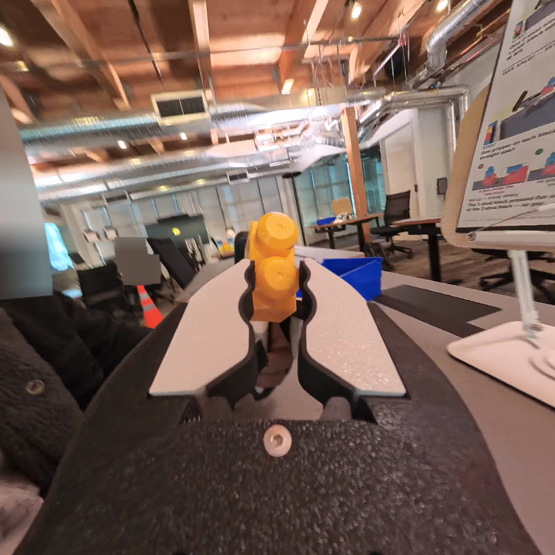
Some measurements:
dist point (137, 116) to point (87, 58)?
[A] 0.16 metres
[B] 0.66 metres
[C] 1.35 metres
[D] 0.32 metres
Answer: [B]
At what distance from the camera does point (87, 58) appear?
[A] 1.63 metres
[B] 1.08 metres
[C] 2.45 metres
Answer: [C]
How far from the camera would you say point (243, 340) is?
[A] 0.05 metres
[B] 0.12 metres
[C] 0.08 metres
[D] 0.19 metres
Answer: [C]
From where the camera sits, does point (361, 394) lie nearer than point (137, 116)?
[A] Yes
[B] No
Answer: [A]
